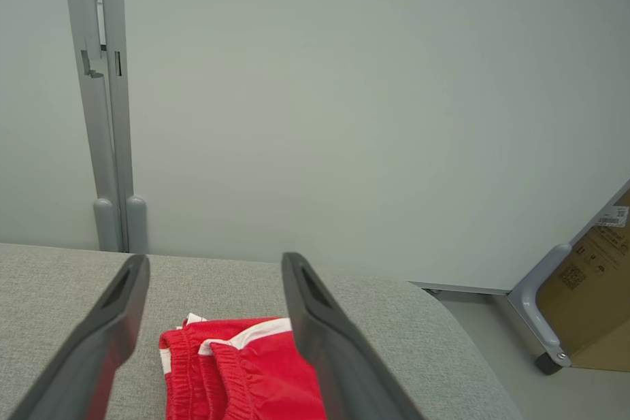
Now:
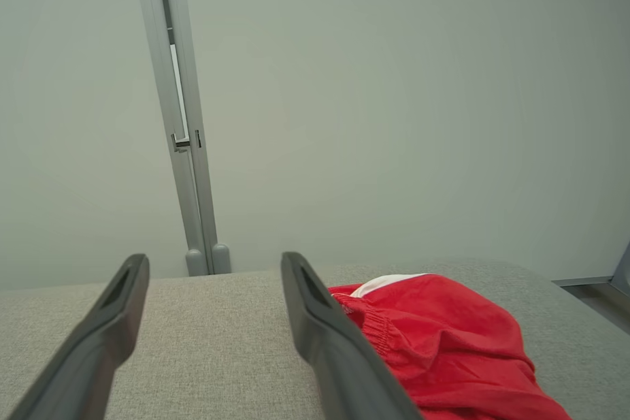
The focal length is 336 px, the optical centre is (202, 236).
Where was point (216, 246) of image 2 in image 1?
[132, 198]
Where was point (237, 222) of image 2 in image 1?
[157, 176]
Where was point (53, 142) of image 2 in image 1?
out of view
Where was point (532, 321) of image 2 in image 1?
[425, 387]
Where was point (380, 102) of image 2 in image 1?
[345, 68]
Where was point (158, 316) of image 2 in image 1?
[1, 323]
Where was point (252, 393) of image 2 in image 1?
out of view
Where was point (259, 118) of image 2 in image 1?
[199, 53]
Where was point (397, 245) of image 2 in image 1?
[323, 227]
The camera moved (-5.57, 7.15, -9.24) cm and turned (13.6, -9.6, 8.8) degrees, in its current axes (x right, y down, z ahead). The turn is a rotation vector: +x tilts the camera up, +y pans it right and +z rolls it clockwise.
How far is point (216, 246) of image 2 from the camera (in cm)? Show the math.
Match in image 1: (132, 198)
Lens distortion: small
Without the rotation = (132, 198) rotated by (-13.6, 9.6, -8.8) degrees = (190, 285)
Shift in y = 285 - 246 = 39 px
Pixels from centre = 285 - 236 = 49 px
Depth = (focal length · move down - pixels from centre · move ahead) / shift = (336 · 7.15 - 49 · (-9.24)) / 39 = (2402.4 - (-452.76)) / 39 = 2855.16 / 39 = 73.2 cm
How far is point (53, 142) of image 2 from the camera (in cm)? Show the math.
Match in image 1: out of view, so can't triangulate
Depth by eye ≈ 63.6 cm
